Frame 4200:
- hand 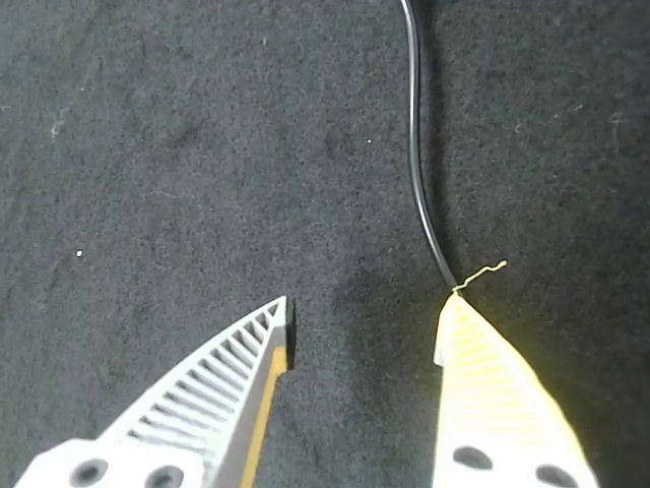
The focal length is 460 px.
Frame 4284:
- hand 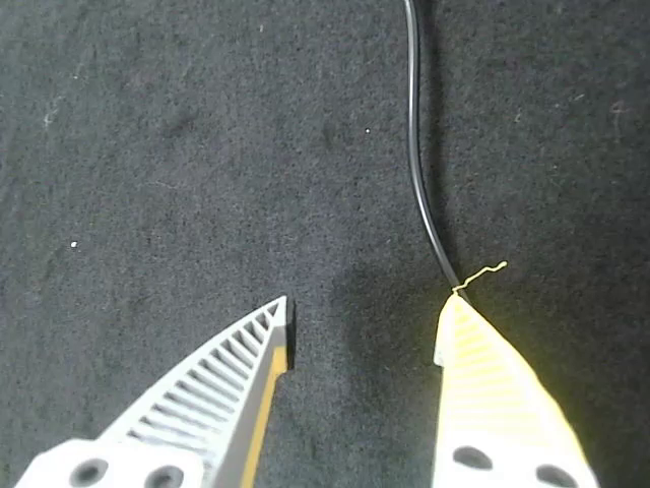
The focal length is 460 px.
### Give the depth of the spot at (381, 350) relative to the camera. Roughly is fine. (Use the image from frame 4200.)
approximately 143 mm

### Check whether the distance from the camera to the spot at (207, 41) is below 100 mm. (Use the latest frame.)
nope

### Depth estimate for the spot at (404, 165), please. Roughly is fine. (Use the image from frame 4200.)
approximately 144 mm

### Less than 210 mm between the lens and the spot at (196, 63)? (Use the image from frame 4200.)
yep

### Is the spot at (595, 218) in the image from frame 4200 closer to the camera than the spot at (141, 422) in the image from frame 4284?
nope

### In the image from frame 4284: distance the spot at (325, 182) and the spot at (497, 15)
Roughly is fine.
approximately 70 mm

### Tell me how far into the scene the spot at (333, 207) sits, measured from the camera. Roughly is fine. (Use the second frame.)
approximately 148 mm

